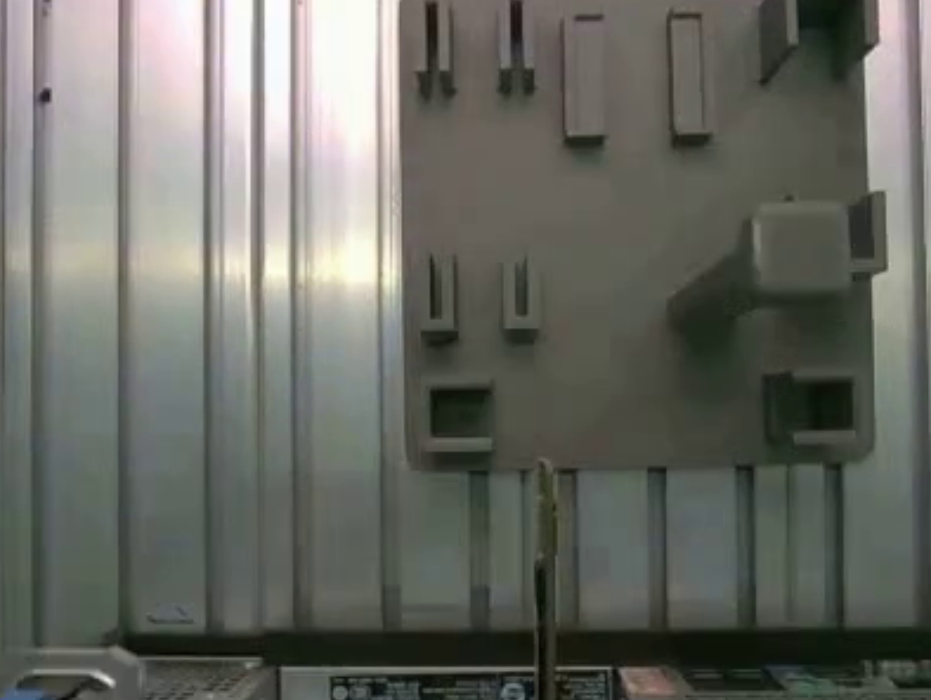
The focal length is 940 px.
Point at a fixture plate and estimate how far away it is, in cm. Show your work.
Pixel: (636, 209)
Edge pixels: (404, 223), (883, 215)
Apparent span = √((883 − 404)² + (223 − 215)²) = 479 px
True span ≈ 20.1 cm
Distance = focal length × true span / apparent span = 940 × 20.1 / 479 = 39.4 cm
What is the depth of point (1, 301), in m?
0.426
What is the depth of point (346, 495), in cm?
42.2
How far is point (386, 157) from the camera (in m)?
0.424
